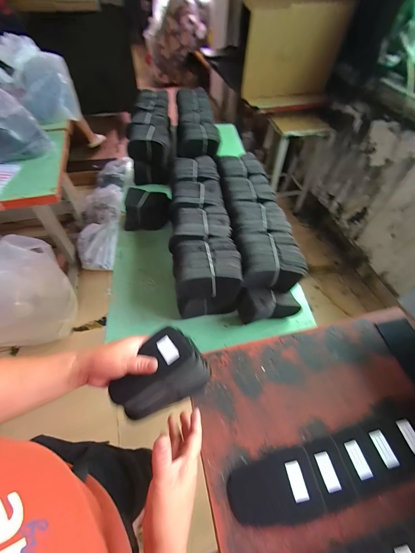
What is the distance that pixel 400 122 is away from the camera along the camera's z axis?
45.93 inches

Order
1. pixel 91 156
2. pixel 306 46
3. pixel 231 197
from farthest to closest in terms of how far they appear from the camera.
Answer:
1. pixel 91 156
2. pixel 306 46
3. pixel 231 197

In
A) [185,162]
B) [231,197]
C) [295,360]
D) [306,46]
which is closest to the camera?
[295,360]

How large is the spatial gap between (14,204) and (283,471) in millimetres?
1134

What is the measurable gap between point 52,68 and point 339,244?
197.2 centimetres

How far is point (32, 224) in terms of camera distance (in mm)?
1704

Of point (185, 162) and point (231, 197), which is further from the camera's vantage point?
point (185, 162)

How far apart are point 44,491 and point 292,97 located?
6.353ft

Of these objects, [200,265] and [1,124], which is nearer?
[200,265]

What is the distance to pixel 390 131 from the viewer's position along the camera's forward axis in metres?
1.23

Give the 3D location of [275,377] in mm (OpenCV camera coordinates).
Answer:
(132, 195, 470)

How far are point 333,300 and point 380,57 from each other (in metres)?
1.26

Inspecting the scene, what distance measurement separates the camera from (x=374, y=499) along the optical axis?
0.36m

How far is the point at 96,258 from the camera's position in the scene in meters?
1.52

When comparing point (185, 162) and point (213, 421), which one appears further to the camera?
point (185, 162)

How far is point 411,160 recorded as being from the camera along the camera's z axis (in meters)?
1.16

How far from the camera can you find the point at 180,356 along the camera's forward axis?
0.36 meters

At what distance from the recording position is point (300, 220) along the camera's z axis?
6.329 ft

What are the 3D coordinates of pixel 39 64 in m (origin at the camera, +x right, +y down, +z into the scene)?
(-0.746, -0.939, 1.076)

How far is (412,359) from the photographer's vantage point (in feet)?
1.60

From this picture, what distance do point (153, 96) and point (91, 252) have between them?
952 mm

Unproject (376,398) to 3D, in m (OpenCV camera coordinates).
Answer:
(0.316, 0.228, 0.453)

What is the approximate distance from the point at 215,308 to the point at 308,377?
9.72 inches
